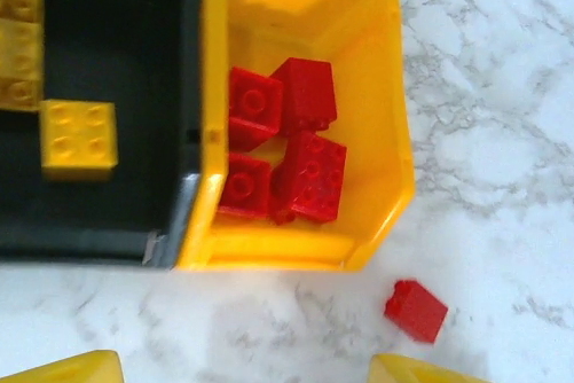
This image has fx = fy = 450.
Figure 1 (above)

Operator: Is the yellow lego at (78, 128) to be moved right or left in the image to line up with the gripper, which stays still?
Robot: Right
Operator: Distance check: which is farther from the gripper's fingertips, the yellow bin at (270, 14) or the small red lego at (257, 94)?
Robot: The yellow bin
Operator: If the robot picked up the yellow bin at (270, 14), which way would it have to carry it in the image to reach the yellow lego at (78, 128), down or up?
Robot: Down
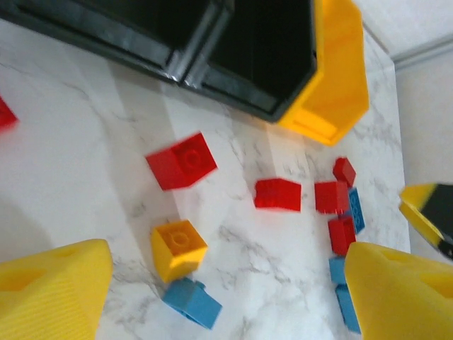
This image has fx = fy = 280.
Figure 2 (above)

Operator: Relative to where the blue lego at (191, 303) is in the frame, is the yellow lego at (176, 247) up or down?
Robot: Up
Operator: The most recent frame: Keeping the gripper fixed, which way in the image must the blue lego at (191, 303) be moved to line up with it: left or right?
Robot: Right
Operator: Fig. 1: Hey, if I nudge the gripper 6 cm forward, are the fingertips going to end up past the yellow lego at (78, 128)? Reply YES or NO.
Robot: NO
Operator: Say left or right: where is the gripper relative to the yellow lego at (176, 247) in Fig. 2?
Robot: Right
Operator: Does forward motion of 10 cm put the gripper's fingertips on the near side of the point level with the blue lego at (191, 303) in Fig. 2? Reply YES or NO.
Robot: NO
